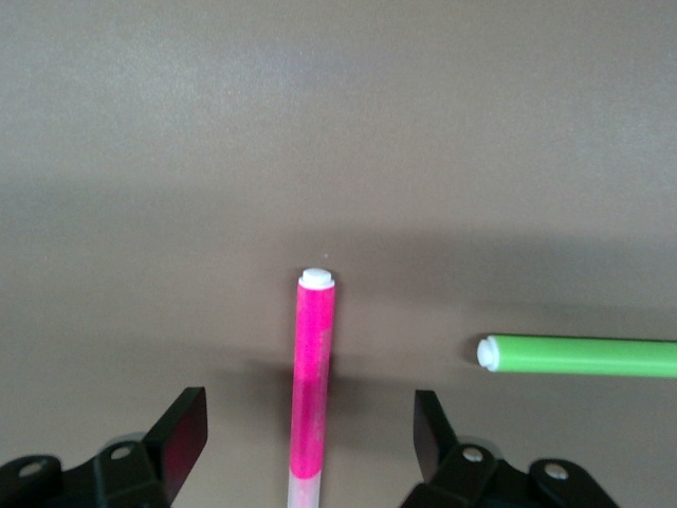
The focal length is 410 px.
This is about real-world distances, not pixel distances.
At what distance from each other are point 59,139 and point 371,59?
0.134 m

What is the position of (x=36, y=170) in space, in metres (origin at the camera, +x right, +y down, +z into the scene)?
(-0.131, -0.036, 0.174)

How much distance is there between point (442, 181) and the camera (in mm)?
169

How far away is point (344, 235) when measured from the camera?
175 millimetres

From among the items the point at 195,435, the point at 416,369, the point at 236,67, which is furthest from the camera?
the point at 416,369

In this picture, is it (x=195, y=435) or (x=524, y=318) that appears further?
(x=524, y=318)

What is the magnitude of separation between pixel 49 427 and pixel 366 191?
19.2 cm

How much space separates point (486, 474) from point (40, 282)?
0.643 ft

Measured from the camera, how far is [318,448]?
188 mm

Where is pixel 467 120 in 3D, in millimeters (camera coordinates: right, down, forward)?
(50, -54, 164)

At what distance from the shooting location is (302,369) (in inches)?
6.91

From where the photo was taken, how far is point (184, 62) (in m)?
0.163

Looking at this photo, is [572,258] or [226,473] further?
[226,473]

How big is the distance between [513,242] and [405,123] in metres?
0.068

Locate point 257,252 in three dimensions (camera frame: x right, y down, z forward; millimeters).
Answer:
(-36, -1, 178)

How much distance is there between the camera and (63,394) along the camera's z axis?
0.195 meters

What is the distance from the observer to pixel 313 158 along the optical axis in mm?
169

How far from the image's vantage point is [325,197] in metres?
0.172

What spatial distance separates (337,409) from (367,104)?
5.36 inches

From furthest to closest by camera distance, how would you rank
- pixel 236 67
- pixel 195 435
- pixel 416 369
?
pixel 416 369, pixel 236 67, pixel 195 435

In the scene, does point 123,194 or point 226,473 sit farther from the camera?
point 226,473

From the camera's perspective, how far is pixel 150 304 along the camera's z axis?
184 millimetres

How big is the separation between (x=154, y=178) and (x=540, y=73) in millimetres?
162
